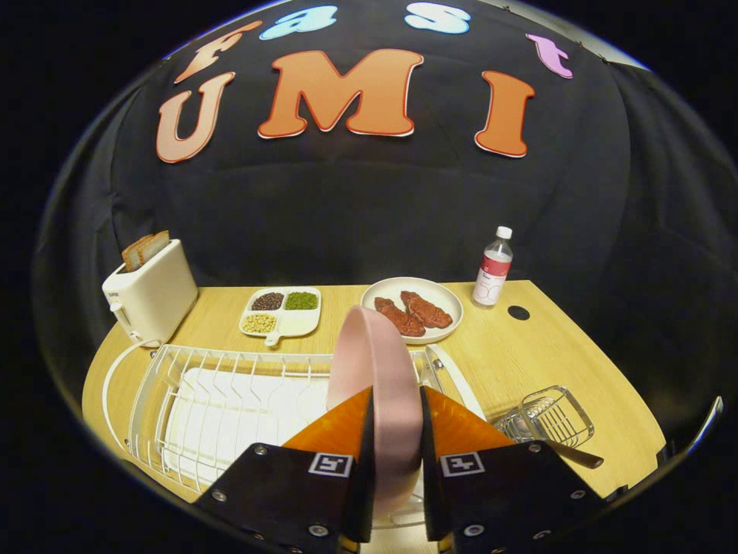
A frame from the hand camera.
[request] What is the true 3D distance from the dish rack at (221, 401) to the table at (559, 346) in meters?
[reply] 0.559 m
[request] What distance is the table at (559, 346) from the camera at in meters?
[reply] 0.354 m
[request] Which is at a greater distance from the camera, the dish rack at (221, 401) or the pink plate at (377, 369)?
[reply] the dish rack
